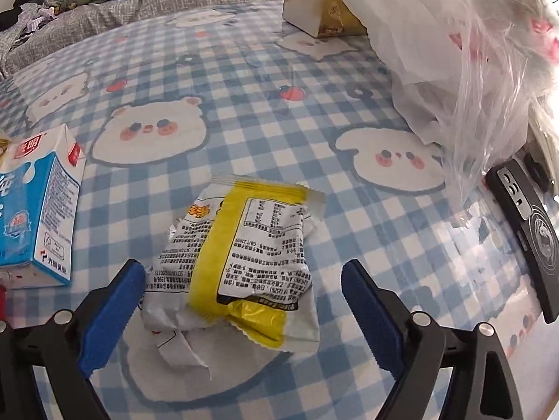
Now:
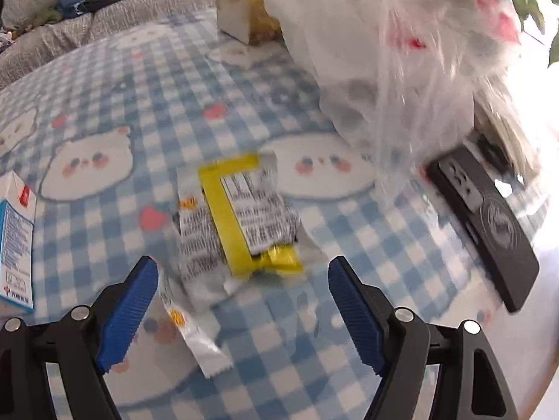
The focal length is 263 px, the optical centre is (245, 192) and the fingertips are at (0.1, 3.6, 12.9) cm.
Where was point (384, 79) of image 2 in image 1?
[465, 85]
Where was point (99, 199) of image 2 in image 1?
[166, 166]
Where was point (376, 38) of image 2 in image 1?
[455, 46]
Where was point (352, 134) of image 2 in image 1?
[425, 135]
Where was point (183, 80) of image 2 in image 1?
[255, 62]
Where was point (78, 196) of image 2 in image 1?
[139, 161]
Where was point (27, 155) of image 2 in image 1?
[76, 116]
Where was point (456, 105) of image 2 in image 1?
[518, 119]
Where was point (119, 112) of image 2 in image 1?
[186, 83]
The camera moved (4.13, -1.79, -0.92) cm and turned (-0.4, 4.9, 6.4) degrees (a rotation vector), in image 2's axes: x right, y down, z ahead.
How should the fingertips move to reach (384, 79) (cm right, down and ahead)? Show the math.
Match in image 1: (465, 85)
Lens distortion: too large to triangulate
Estimated depth ≈ 14.3 cm
Right of the camera ≈ 9.1 cm
Down from the camera ≈ -7.4 cm
From the fingertips = (right, down, depth) − fingertips = (9.1, -7.4, 14.3) − (0.1, 3.6, 12.9) = (9.0, -11.0, 1.4) cm
Is that point where the fingertips would close? no
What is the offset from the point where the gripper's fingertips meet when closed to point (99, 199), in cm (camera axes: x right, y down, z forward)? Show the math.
Match in image 1: (166, 166)
Lens distortion: too large to triangulate
Estimated depth ≈ 18.3 cm
Right of the camera ≈ -11.5 cm
Down from the camera ≈ 0.5 cm
From the fingertips = (right, down, depth) − fingertips = (-11.5, 0.5, 18.3) − (0.1, 3.6, 12.9) = (-11.6, -3.1, 5.4) cm
Is that point where the fingertips would close? no
